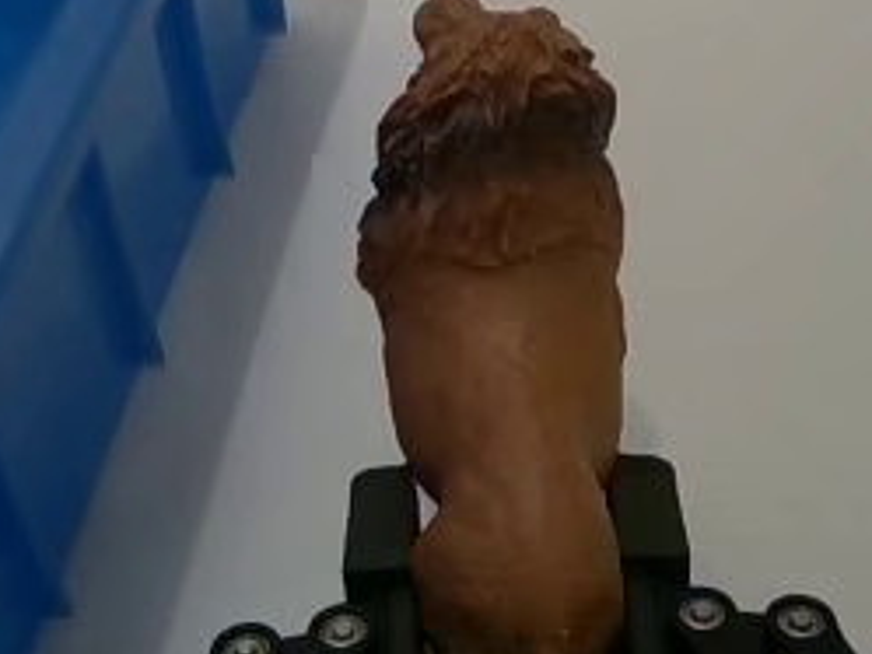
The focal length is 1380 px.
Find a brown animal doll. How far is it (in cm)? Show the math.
Pixel: (492, 222)
Endpoints: (389, 387), (620, 381)
Size in the image = sqrt((620 - 389)^2 + (387 - 381)^2) = 231 px
True size ≈ 2.7 cm
Distance = focal length * true size / size in the image = 1380 * 2.7 / 231 = 16.1 cm
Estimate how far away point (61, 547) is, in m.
0.204
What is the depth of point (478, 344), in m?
0.159
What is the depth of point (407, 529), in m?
0.157
